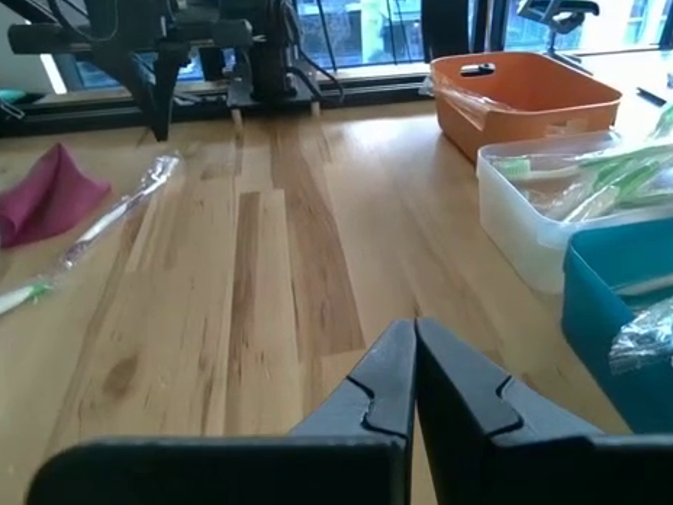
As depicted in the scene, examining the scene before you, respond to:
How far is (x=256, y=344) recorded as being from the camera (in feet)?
1.040

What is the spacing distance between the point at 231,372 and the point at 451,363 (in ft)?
0.802

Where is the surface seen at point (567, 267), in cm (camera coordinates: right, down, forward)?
(14.2, 0.9, 27.5)

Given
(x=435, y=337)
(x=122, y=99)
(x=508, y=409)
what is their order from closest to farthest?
1. (x=508, y=409)
2. (x=435, y=337)
3. (x=122, y=99)

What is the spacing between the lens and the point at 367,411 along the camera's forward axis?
0.063m

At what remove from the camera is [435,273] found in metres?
0.363

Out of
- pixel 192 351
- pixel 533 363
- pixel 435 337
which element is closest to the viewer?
pixel 435 337

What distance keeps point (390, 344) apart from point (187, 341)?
265mm

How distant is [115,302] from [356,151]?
311 mm

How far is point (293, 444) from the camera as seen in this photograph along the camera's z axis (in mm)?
34

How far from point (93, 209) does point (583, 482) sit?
0.510 metres

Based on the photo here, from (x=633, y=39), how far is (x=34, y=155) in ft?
13.505

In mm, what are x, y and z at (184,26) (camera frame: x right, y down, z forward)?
(-126, -188, 401)

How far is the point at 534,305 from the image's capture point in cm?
32.6

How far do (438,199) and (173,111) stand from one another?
0.405 m

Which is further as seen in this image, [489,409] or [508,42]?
[508,42]

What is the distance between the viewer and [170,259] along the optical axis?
1.322 feet

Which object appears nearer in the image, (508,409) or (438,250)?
(508,409)

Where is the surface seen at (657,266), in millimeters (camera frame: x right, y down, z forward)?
(217, 9, 297)

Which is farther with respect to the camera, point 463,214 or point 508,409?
point 463,214

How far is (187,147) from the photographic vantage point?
0.591 m

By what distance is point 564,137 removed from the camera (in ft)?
1.280

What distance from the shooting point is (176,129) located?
25.13 inches
